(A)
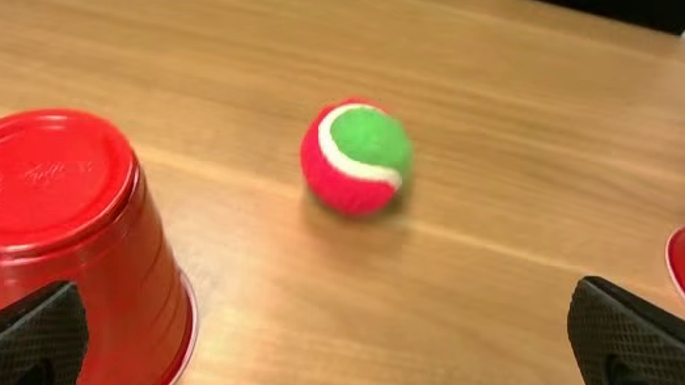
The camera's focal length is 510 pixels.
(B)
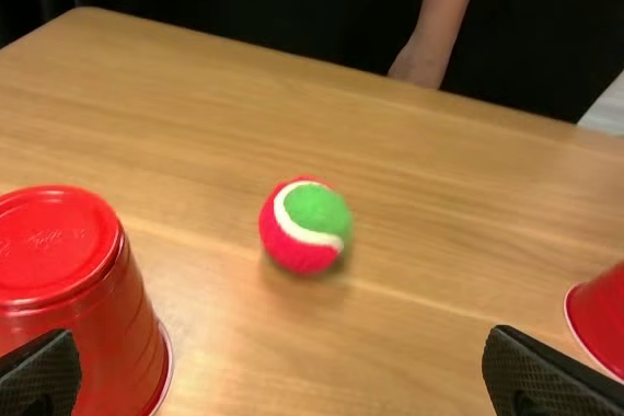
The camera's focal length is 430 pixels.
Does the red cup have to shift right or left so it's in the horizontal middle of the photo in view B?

Right

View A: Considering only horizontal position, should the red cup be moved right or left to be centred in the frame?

Right

